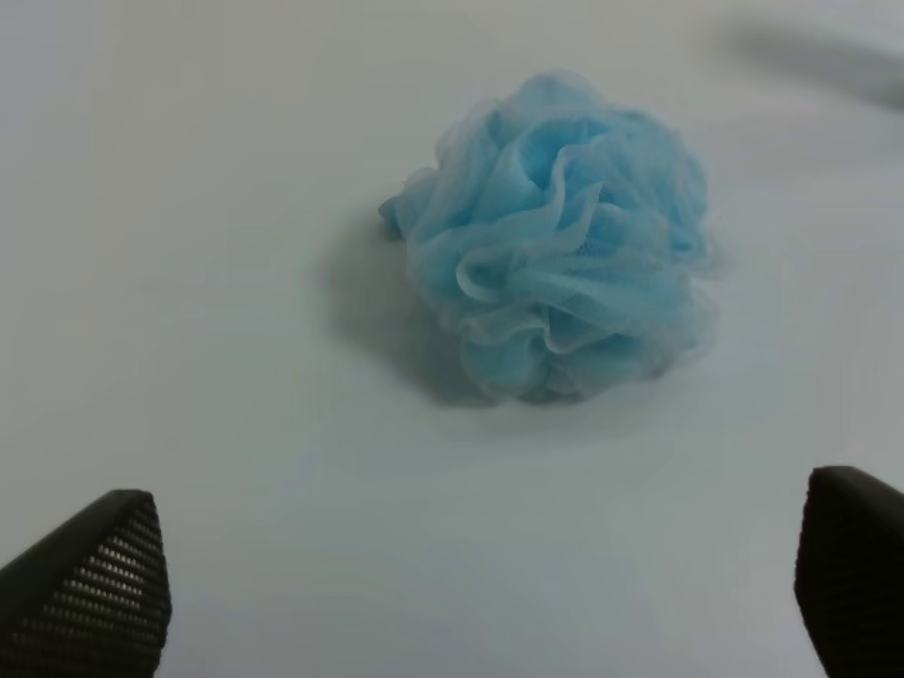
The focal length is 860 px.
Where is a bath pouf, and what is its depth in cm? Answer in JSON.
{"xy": [558, 240], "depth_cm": 34.2}
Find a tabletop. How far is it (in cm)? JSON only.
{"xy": [185, 283], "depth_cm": 45.2}
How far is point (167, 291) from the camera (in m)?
0.45
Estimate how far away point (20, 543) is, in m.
0.38
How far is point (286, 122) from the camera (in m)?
0.51
